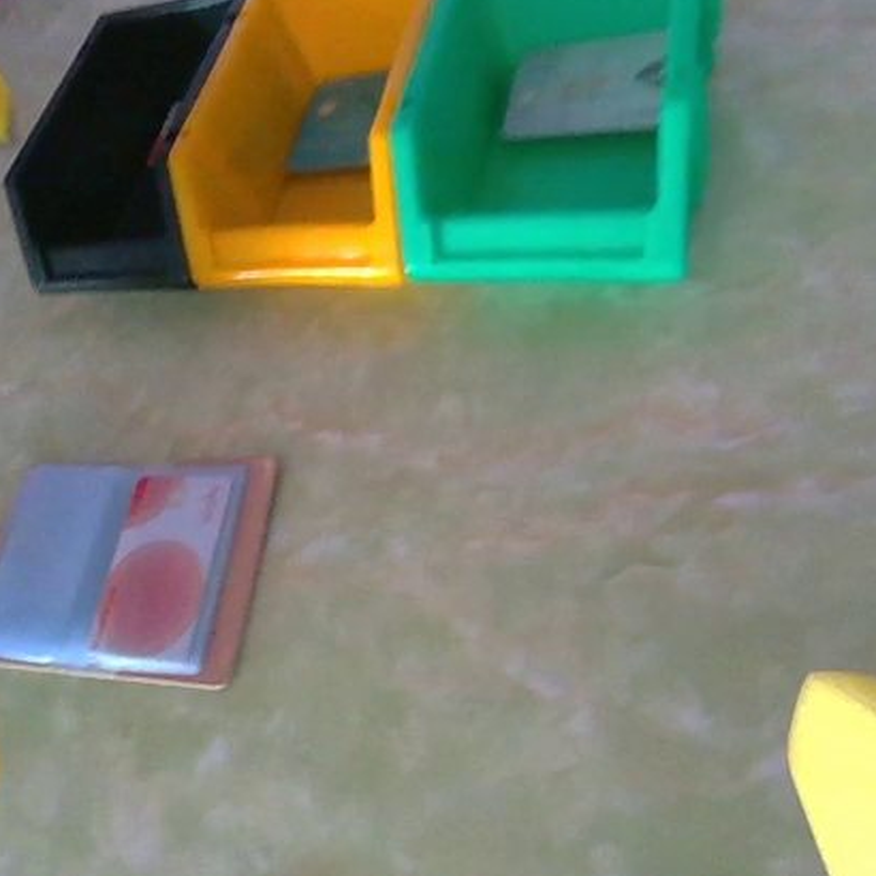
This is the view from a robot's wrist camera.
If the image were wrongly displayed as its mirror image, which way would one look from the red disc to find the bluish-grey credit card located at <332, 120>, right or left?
left

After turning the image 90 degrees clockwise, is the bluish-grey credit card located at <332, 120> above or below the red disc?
below

